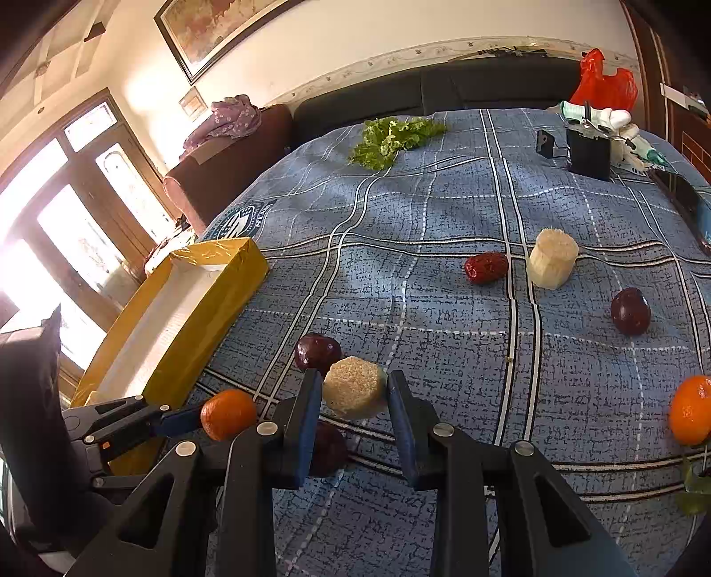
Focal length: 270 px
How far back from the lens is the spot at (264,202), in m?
0.405m
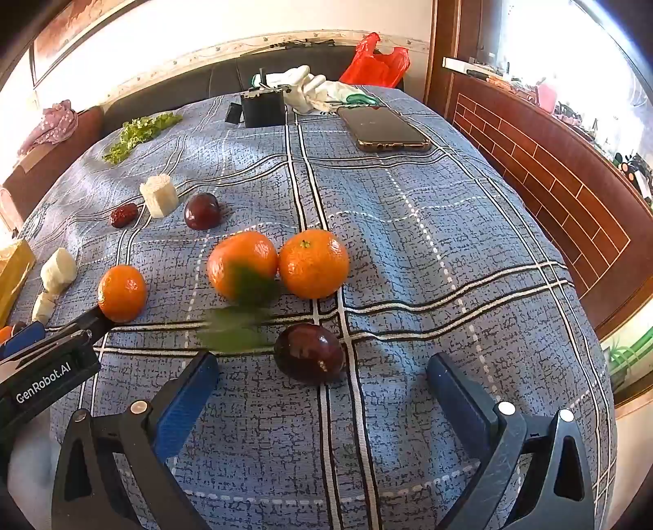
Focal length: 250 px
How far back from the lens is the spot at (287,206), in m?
0.176m
